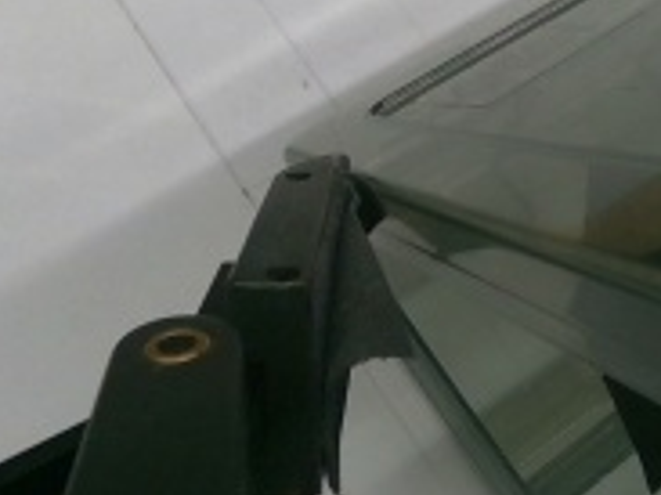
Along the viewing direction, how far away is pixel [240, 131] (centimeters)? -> 19.0 centimeters.
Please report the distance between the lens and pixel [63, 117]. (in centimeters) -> 19.0 centimeters.
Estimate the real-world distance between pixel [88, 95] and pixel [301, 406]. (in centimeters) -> 13.6 centimeters.
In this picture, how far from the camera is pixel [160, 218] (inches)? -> 7.2 inches.
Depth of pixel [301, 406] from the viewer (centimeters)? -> 7.9 centimeters.
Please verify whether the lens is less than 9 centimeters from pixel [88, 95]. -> No.
